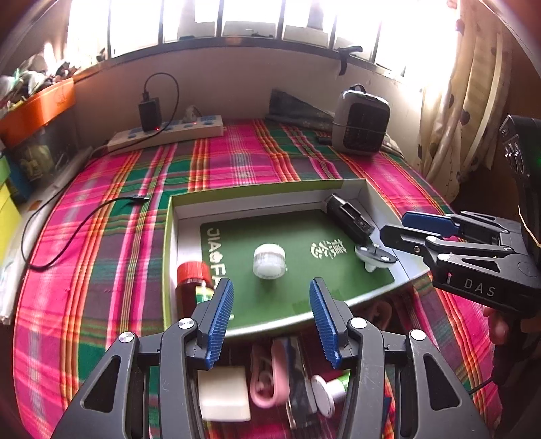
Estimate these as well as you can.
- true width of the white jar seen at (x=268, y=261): 1.1 inches
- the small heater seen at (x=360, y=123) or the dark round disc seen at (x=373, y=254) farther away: the small heater
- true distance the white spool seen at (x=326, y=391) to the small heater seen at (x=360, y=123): 15.9 inches
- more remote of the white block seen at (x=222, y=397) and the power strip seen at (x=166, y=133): the power strip
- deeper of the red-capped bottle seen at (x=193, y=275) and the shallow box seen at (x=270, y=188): the shallow box
